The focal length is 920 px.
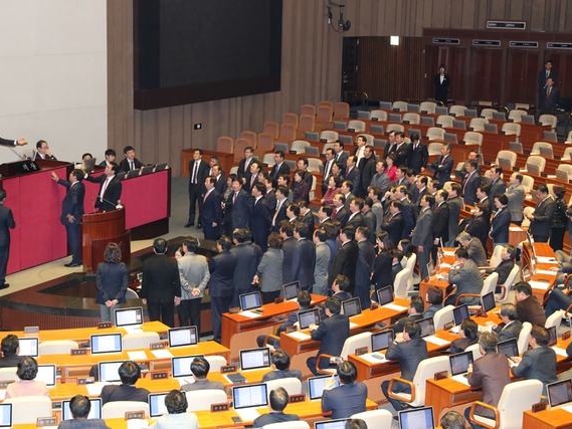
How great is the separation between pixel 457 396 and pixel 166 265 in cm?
377

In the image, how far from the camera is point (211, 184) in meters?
14.5

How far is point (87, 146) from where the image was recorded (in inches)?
719

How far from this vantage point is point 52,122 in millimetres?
17246

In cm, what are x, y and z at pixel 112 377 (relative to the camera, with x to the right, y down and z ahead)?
(-157, 147, 833)

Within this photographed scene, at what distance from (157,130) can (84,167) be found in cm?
595

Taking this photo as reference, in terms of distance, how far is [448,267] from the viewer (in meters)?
12.5

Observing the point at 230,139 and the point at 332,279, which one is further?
the point at 230,139

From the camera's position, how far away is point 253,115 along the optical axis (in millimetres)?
23568

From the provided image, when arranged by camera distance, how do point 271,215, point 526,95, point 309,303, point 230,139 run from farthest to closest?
point 526,95 → point 230,139 → point 271,215 → point 309,303

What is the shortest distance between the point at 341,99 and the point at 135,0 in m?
8.55

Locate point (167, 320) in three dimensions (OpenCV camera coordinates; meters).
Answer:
(-1.40, 1.26, 10.93)

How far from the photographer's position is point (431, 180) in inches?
563

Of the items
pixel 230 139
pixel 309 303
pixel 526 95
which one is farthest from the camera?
pixel 526 95

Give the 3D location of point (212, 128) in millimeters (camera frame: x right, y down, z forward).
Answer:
(-1764, -2079, 22209)

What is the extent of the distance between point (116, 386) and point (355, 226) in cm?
581

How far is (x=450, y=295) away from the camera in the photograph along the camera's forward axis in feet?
37.7

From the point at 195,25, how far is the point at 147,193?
558 centimetres

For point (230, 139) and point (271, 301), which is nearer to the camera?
point (271, 301)

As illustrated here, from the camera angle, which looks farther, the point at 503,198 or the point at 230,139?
the point at 230,139

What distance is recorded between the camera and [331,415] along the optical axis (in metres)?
7.78

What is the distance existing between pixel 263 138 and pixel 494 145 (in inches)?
197

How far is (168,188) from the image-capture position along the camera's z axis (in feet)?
53.5
